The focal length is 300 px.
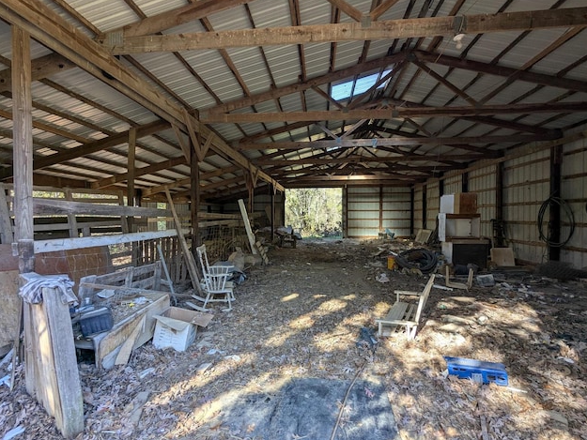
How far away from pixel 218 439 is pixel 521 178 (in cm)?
1062

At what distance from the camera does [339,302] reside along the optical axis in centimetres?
499

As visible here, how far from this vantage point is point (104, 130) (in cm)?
585

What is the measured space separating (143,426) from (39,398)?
34.2 inches

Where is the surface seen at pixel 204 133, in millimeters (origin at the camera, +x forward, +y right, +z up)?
(6514, -1954, 1895)

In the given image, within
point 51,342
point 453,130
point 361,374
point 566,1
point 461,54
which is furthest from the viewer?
point 453,130

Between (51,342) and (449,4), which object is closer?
(51,342)

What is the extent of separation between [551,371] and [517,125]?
22.3 feet

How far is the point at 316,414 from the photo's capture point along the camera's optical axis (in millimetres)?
2256

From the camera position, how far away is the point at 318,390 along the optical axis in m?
2.55

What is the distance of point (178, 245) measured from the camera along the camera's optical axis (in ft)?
18.9

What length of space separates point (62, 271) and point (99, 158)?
471 cm

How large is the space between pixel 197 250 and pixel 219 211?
641 inches

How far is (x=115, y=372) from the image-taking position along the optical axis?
2660 mm

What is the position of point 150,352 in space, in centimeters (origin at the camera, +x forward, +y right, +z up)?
(311, -150, -139)

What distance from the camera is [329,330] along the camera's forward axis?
3825 mm

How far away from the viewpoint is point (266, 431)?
2.09 metres

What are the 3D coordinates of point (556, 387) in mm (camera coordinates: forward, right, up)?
(2628, 2348, -1500)

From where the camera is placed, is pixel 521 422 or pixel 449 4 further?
pixel 449 4

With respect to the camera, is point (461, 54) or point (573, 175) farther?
point (573, 175)

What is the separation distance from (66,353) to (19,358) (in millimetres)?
1157

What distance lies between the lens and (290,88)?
19.3 feet

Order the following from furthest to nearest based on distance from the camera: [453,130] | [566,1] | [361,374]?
[453,130] → [566,1] → [361,374]
